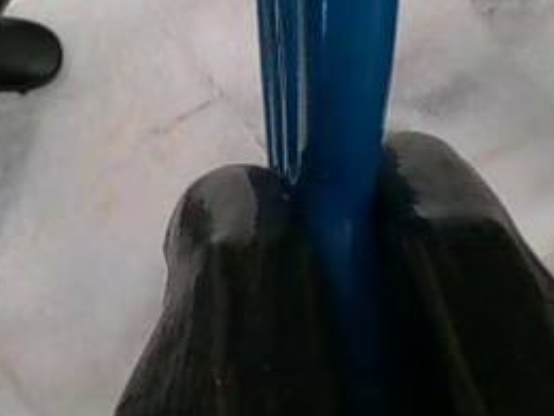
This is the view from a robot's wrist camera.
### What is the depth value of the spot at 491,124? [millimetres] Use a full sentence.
The camera is separated from the spot at 491,124 by 896 mm.

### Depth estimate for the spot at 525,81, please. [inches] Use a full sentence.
From the lens, the spot at 525,81 is about 35.7 in away.

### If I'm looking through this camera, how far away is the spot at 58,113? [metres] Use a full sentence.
From where the picture was taken, the spot at 58,113 is about 0.779 m away.

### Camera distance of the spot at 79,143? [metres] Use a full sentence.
The distance between the lens and the spot at 79,143 is 0.782 m.

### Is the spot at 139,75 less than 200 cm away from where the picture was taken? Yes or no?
yes

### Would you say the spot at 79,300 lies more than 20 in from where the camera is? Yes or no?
yes

